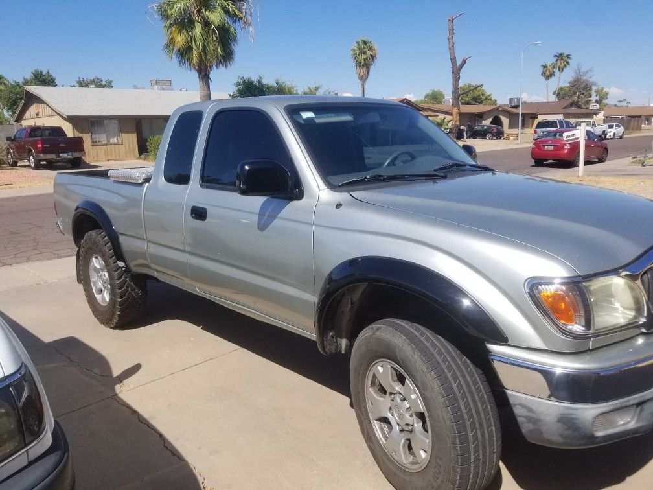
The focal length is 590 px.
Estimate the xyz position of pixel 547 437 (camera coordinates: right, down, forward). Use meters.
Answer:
(0.88, 0.77, 2.38)

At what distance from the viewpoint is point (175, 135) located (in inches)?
181

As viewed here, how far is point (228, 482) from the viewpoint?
10.3 ft

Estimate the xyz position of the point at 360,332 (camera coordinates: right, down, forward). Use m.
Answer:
(0.18, 0.47, 3.18)

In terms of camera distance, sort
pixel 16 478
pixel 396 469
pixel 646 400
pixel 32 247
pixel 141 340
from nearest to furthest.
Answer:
1. pixel 16 478
2. pixel 646 400
3. pixel 396 469
4. pixel 141 340
5. pixel 32 247

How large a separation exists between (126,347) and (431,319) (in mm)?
3124

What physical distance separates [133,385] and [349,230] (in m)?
2.24

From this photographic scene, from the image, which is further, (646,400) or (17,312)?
(17,312)

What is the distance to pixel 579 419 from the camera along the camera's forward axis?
2.31 meters

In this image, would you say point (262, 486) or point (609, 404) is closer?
point (609, 404)

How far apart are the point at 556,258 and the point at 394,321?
84cm

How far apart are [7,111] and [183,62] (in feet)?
167

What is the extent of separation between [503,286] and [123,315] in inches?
151

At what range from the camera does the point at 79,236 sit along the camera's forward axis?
230 inches

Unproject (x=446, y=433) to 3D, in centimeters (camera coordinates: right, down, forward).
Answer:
(51, 81, 254)

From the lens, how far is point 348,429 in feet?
11.9

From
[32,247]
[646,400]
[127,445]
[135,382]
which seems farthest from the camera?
[32,247]

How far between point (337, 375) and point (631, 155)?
27.8 metres

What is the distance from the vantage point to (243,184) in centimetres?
333

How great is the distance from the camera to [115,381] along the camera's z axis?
437cm

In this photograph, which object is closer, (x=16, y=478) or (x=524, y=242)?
(x=16, y=478)

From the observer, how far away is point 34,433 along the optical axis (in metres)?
2.15

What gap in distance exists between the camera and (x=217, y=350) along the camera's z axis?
193 inches
